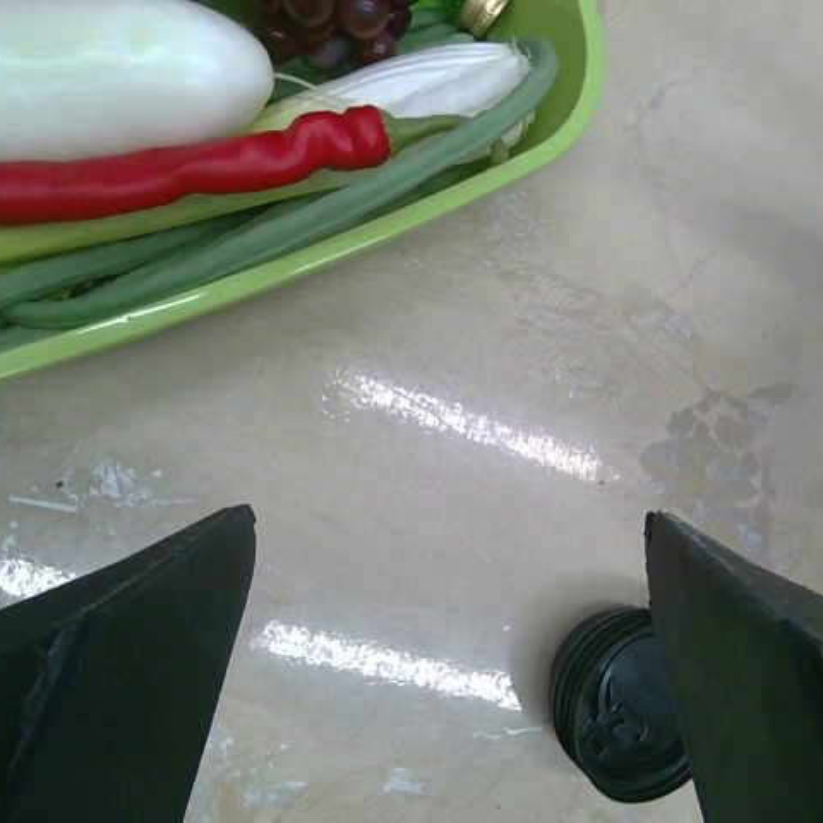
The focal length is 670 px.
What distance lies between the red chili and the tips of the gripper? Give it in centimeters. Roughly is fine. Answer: About 20 centimetres
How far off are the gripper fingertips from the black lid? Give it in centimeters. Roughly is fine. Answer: About 24 centimetres
